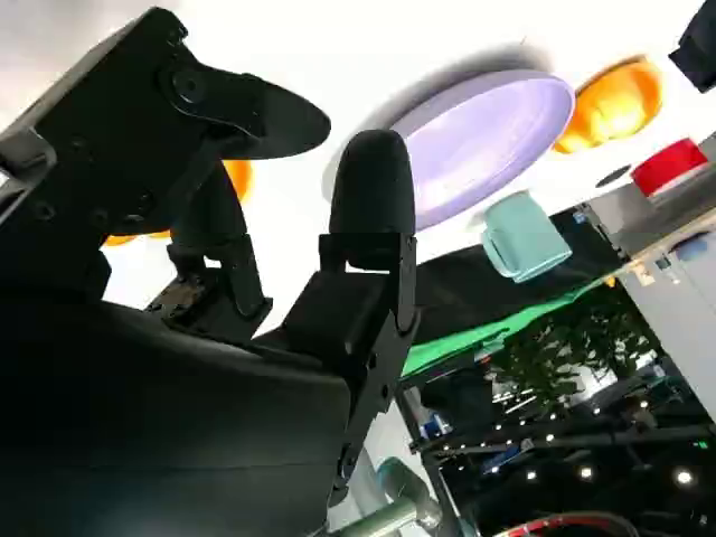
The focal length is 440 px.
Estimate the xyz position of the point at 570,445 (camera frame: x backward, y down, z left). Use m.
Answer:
(-4.415, 1.760, -2.145)

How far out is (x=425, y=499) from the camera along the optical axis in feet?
4.077

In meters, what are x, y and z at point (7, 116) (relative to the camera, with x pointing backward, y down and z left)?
(-0.164, -0.059, 0.133)

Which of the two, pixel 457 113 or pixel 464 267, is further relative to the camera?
pixel 464 267

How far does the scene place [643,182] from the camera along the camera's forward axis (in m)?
0.701

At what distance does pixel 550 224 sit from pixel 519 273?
7.9 cm

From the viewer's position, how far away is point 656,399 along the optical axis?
4207 mm

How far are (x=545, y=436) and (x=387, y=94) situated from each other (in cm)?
501.8

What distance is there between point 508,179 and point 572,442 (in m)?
4.816

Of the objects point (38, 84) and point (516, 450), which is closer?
point (38, 84)

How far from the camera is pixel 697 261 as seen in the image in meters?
2.031

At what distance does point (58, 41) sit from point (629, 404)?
5188 millimetres

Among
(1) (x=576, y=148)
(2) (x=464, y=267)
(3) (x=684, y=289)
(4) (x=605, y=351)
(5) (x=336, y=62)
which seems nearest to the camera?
(5) (x=336, y=62)

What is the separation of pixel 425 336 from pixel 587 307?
3.587 meters

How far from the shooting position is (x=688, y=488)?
385.6 cm

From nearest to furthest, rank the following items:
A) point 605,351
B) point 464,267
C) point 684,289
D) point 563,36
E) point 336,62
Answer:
point 336,62
point 563,36
point 464,267
point 684,289
point 605,351

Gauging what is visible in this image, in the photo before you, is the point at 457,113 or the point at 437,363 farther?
the point at 437,363

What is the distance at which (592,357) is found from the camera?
403.3 cm

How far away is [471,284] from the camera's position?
103.7 cm

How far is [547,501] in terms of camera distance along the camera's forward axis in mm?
4464

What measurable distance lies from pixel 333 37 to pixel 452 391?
3.393m

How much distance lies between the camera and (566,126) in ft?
1.141

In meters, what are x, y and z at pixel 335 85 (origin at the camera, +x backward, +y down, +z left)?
(-0.227, -0.097, 0.012)
